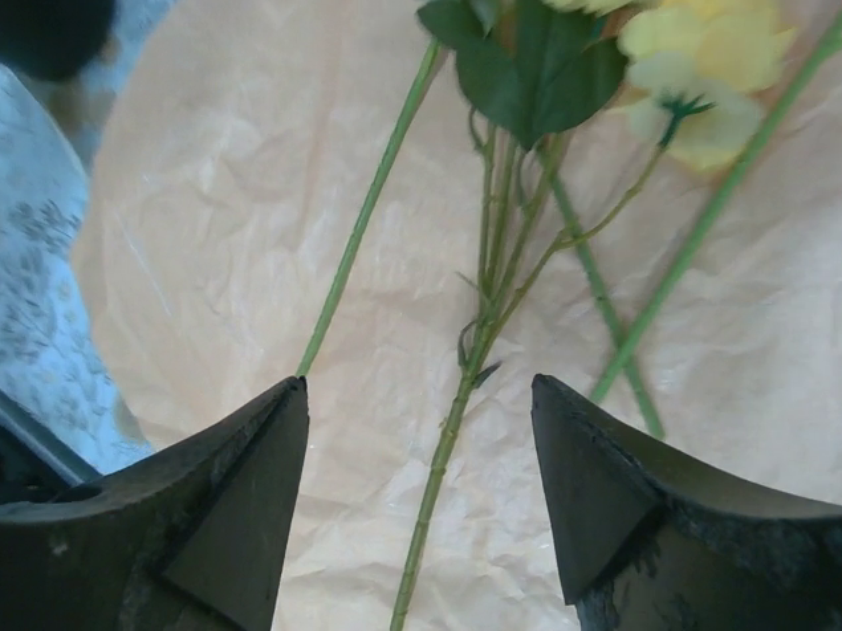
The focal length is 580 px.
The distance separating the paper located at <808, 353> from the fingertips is 15 centimeters.
